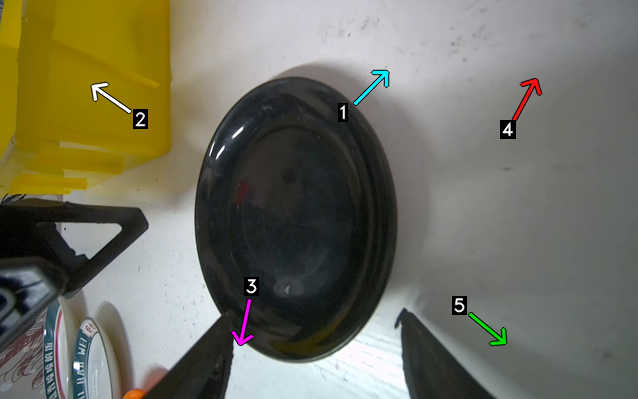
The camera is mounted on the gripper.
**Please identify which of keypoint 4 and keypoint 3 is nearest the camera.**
Keypoint 4

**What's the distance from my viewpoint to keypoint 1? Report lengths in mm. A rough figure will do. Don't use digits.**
One hundred eleven millimetres

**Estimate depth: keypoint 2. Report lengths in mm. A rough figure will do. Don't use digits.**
One hundred eighty millimetres

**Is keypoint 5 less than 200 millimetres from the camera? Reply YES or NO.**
YES

